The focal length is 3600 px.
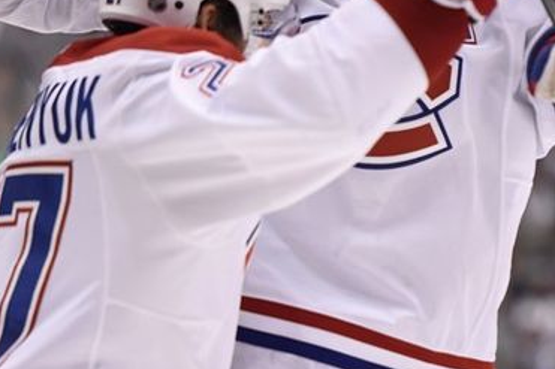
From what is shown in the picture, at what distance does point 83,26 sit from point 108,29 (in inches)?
46.8

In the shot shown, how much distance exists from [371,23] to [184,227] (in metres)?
0.33

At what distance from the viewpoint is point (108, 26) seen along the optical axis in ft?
15.5

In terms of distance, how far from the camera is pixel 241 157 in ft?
13.3

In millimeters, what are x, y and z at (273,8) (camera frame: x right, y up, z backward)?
(-6, 232, -4724)

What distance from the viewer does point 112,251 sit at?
4.23 metres

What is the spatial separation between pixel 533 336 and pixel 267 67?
10.6 m

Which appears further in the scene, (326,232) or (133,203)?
(326,232)

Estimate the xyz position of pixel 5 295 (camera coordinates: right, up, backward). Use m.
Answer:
(-0.33, -0.13, -4.37)

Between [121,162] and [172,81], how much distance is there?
118 mm

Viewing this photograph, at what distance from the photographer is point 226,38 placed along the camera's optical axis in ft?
15.3

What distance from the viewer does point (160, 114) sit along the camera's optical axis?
4.12 m

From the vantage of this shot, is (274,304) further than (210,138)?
Yes

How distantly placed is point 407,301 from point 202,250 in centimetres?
116

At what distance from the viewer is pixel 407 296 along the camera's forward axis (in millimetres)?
5404

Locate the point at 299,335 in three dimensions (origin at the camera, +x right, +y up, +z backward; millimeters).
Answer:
(34, -226, -5383)

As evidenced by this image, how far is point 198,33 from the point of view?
14.2 ft

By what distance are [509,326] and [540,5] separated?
9.32 m

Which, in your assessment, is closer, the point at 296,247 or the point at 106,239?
the point at 106,239

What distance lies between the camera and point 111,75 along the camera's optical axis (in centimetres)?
428

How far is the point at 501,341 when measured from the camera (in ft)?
47.6
